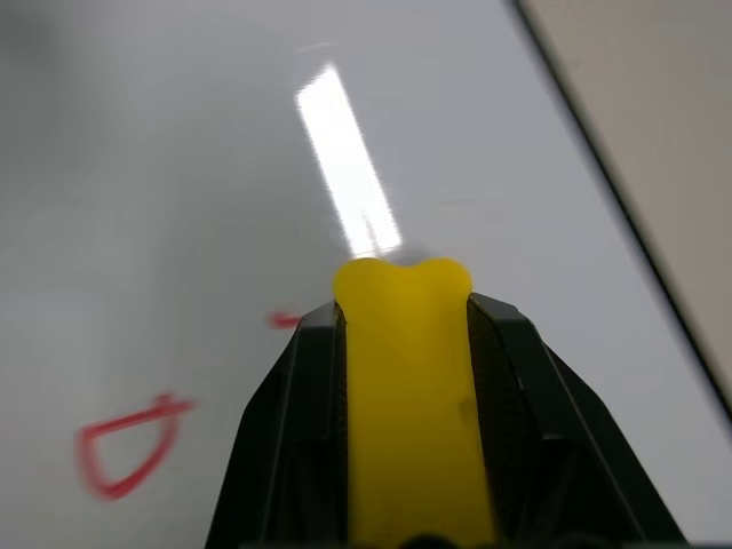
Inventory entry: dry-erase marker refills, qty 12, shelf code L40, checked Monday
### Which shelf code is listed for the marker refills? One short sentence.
The marker refills are listed under shelf code L40.

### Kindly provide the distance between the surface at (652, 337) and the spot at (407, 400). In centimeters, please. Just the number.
7.2

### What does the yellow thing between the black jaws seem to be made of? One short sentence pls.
It looks like smooth plastic or rubber.

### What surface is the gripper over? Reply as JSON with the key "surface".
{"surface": "whiteboard"}

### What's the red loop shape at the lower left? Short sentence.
It's a hand-drawn marker outline.

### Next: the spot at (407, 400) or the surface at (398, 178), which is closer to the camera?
spot at (407, 400)

